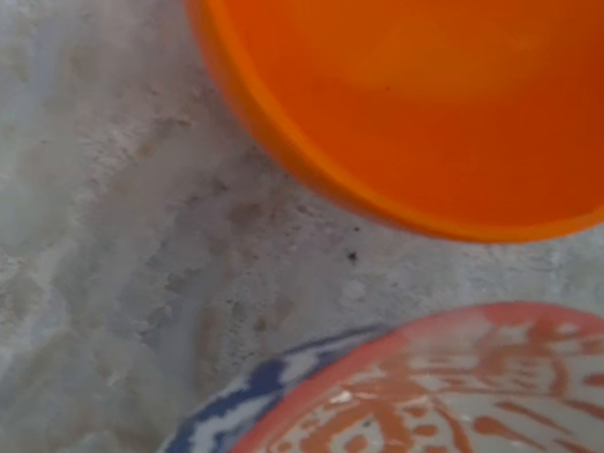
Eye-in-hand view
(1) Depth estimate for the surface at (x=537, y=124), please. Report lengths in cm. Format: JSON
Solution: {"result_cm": 15.0}
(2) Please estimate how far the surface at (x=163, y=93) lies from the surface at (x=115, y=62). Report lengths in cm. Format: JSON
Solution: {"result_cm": 1.4}
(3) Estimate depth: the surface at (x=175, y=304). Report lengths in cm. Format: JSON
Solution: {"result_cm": 15.6}
